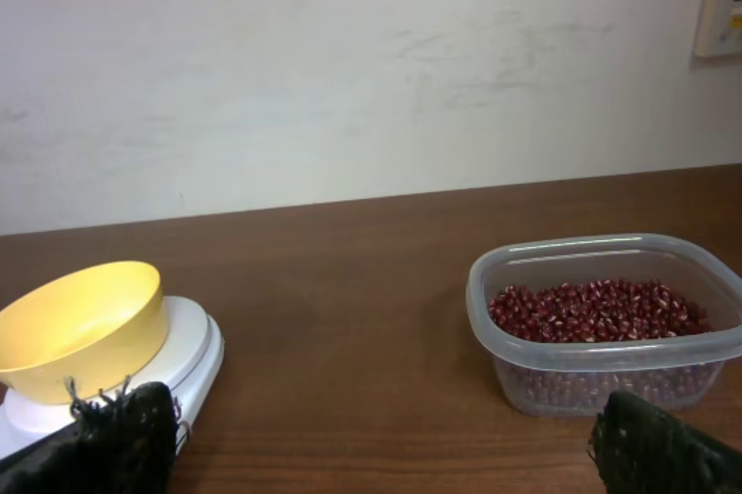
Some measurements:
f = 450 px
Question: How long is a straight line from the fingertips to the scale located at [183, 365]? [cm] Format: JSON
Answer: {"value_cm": 27.4}

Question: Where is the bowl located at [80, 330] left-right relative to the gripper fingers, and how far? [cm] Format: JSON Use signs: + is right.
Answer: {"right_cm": -25.0}

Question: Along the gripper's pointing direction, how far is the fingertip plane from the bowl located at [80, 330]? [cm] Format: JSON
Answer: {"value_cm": 21.9}

